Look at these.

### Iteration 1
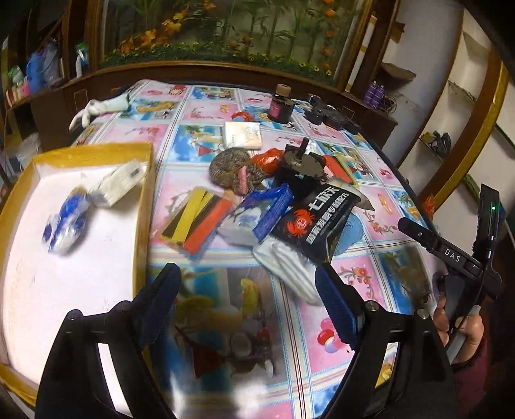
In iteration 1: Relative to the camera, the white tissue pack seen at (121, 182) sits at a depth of 16.3 cm.

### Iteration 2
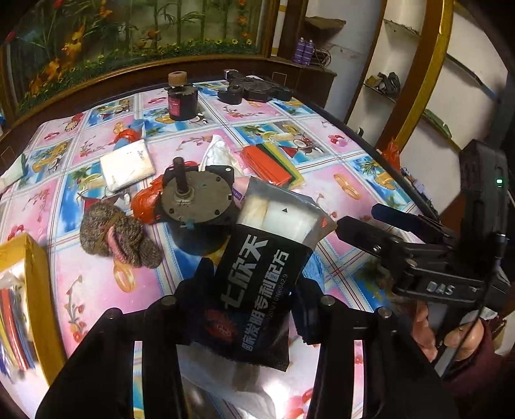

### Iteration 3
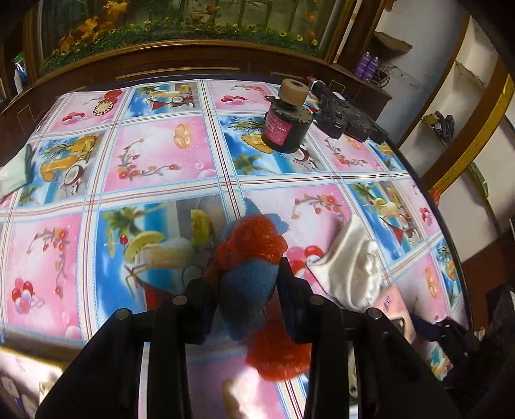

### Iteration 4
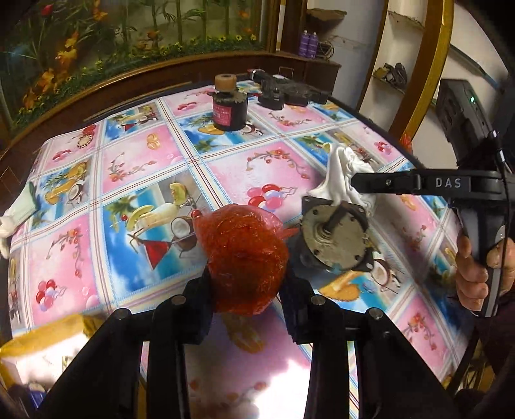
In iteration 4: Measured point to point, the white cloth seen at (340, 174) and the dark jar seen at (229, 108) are 19.2 cm apart.
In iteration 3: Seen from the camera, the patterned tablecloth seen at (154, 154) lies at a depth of 20.5 cm.
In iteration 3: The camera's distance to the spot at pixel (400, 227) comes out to 22.7 cm.
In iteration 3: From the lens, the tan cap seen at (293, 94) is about 18.6 cm away.
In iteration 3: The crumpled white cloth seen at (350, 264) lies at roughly 15.2 cm from the camera.
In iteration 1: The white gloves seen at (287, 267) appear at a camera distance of 17.5 cm.
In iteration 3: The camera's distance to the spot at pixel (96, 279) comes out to 12.3 cm.
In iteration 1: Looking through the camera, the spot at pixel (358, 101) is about 115.1 cm away.
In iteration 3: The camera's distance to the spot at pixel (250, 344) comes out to 12.5 cm.
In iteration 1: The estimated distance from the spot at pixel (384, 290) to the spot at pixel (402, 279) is 5.0 cm.
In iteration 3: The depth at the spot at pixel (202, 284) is 8.7 cm.
